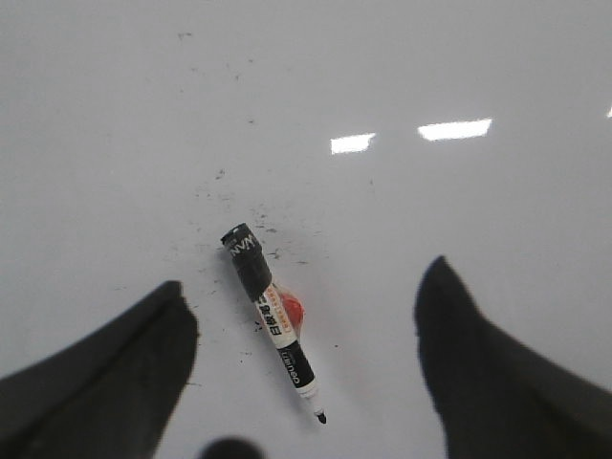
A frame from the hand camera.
Identify the one closer to the camera: pixel (541, 165) or pixel (118, 396). Answer: pixel (118, 396)
Distance, pixel (170, 400) to the black-and-white marker seen at (273, 318)? (in m) Answer: 0.198 m
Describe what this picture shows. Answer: A black-and-white marker lies across a small round red object on a pale, speckled surface, with blurry dark gripper parts at the bottom and two bright reflections near the top.
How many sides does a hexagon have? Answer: A hexagon has six sides.
In this picture, how far from the camera is the black-and-white marker seen at (273, 318)? (in m) Answer: 0.297 m
Which is more close to camera, pixel (170, 400) or pixel (89, 292)? Answer: pixel (170, 400)
